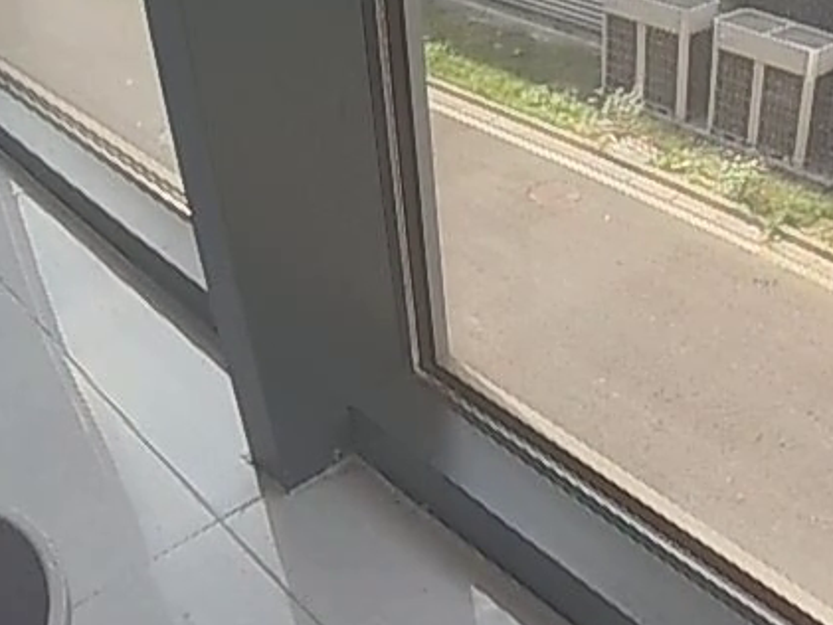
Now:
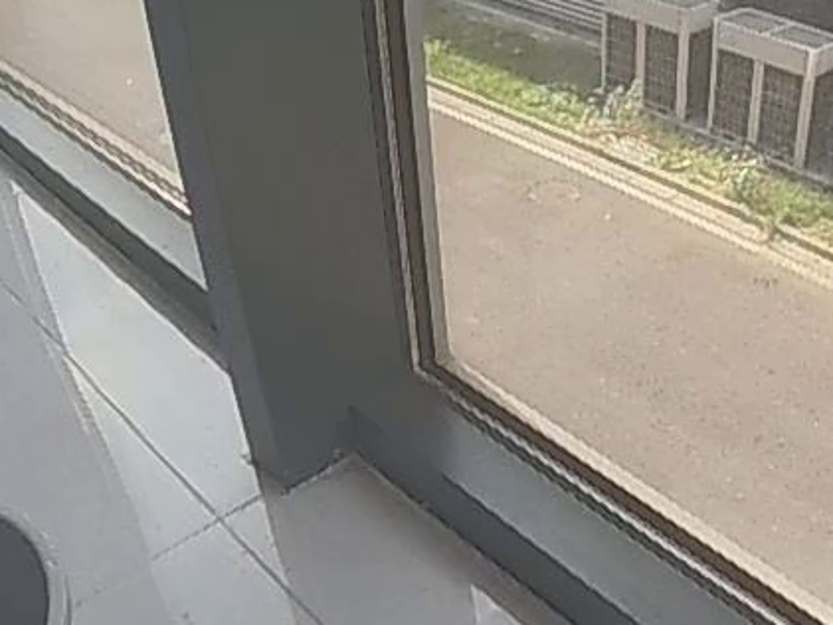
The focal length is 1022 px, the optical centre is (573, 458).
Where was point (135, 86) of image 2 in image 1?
[135, 85]
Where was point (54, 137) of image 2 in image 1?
[54, 136]
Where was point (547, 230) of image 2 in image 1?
[546, 230]
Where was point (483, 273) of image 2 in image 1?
[483, 273]
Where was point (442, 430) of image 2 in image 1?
[441, 430]
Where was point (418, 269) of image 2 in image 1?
[418, 270]
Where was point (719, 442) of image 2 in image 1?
[718, 442]
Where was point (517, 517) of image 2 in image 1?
[517, 517]
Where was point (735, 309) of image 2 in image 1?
[734, 310]
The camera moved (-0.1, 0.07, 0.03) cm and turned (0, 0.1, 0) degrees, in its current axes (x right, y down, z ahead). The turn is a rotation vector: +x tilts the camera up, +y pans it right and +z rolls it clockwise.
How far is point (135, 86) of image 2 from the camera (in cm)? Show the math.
In image 1: (135, 85)
Lens distortion: too large to triangulate
Depth by eye ≈ 118.4 cm
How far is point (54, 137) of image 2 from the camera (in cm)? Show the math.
In image 1: (54, 136)
Lens distortion: too large to triangulate
Depth by eye ≈ 134.2 cm
